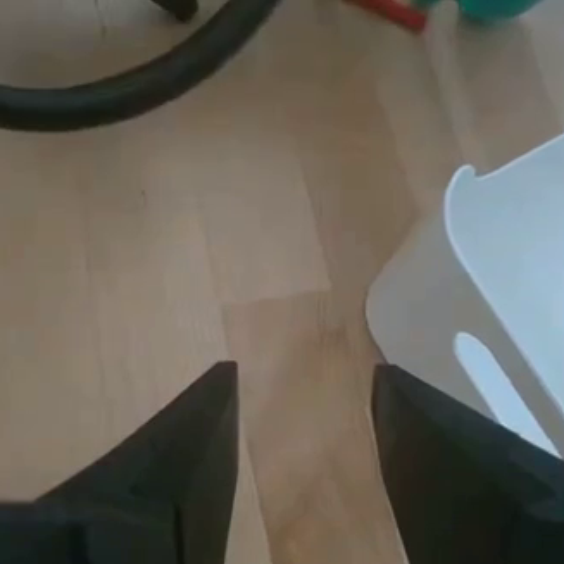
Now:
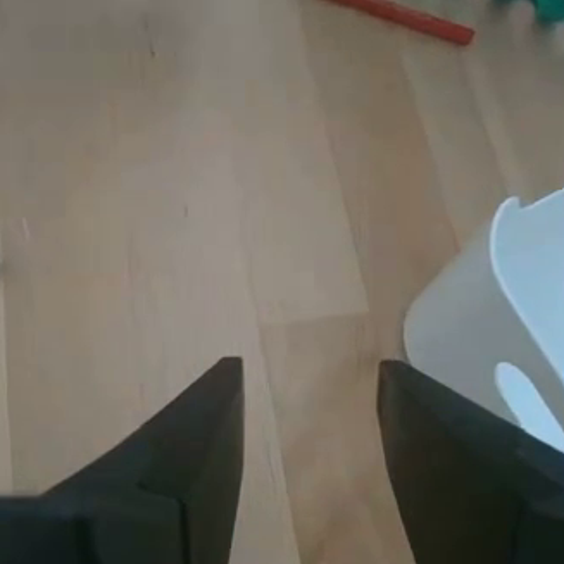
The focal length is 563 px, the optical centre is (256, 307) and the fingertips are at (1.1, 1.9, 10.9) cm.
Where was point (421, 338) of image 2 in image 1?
[382, 314]
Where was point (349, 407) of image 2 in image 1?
[314, 386]
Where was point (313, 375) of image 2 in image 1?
[277, 354]
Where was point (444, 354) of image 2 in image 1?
[405, 327]
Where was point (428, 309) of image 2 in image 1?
[389, 285]
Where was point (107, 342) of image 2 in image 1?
[64, 328]
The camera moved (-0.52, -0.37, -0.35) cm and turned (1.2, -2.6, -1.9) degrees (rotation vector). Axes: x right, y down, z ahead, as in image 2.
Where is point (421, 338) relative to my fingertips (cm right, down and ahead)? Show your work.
Same point in image 1: (382, 314)
Lens distortion: small, but there's too little parallax to triangulate reliably
Depth by eye ≈ 21.1 cm
Right of the camera = (x - centre x) × depth / focal length = (421 - 256) × 21.1 / 563 = 6.2 cm
Down from the camera = (y - centre y) × depth / focal length = (338 - 307) × 21.1 / 563 = 1.2 cm
Offset = (right, down, depth) - fingertips = (6.2, 1.2, 21.1) - (1.1, 1.9, 10.9) = (5.1, -0.7, 10.2) cm
Between the fingers? no
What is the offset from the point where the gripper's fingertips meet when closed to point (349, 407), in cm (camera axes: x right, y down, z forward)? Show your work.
Same point in image 1: (314, 386)
Lens distortion: small
With the camera's turn undone = (314, 386) rotated by (-1.2, 2.6, 1.9) degrees = (337, 401)
Shift in x = 337 - 349 = -12 px
Pixels from centre = 337 - 256 = 81 px
Depth = (focal length × move right - pixels from centre × move ahead) / shift = (563 × (-0.52) - 81 × (-0.35)) / (-12) = (-292.76 - (-28.35)) / (-12) = -264.41 / (-12) = 22.0 cm
Right of the camera = (x - centre x) × depth / focal length = (349 - 256) × 22.0 / 563 = 3.6 cm
Down from the camera = (y - centre y) × depth / focal length = (407 - 307) × 22.0 / 563 = 3.9 cm
Offset = (right, down, depth) - fingertips = (3.6, 3.9, 22.0) - (1.1, 1.9, 10.9) = (2.5, 2.0, 11.1) cm
Between the fingers? no
